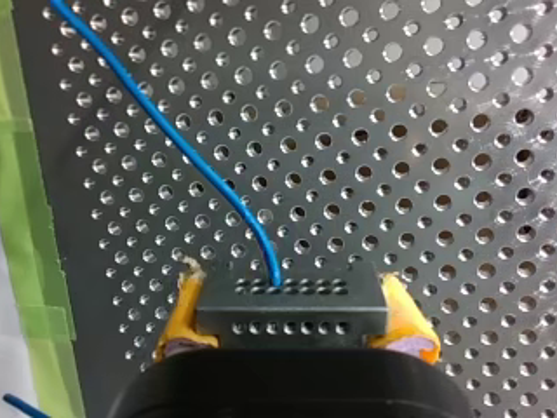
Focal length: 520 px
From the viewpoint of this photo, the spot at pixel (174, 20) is 29 cm away.
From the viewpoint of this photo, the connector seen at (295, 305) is 11 cm away.
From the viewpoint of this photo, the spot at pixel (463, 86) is 26 cm away.
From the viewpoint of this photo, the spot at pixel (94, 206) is 33 cm away.
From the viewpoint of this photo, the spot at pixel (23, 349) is 38 cm away.
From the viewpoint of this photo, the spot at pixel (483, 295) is 29 cm away.
